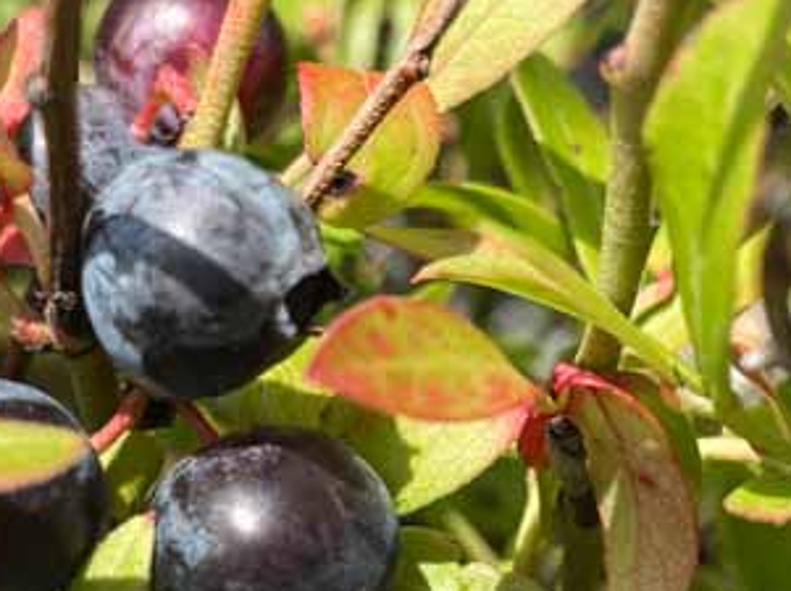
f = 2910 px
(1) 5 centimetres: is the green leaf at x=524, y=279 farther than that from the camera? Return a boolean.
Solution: True
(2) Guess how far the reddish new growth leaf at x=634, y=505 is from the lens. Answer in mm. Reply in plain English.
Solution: Seen from the camera, the reddish new growth leaf at x=634, y=505 lies at a depth of 125 millimetres.
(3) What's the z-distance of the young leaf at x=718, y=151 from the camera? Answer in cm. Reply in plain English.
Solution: The distance between the lens and the young leaf at x=718, y=151 is 10.8 centimetres.
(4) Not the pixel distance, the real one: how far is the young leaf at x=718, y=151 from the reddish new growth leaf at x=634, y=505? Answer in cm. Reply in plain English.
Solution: The young leaf at x=718, y=151 and the reddish new growth leaf at x=634, y=505 are 2.2 centimetres apart.
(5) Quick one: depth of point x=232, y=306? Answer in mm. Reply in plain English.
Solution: The distance between the lens and point x=232, y=306 is 116 millimetres.
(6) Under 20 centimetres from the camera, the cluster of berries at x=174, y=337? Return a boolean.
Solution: True
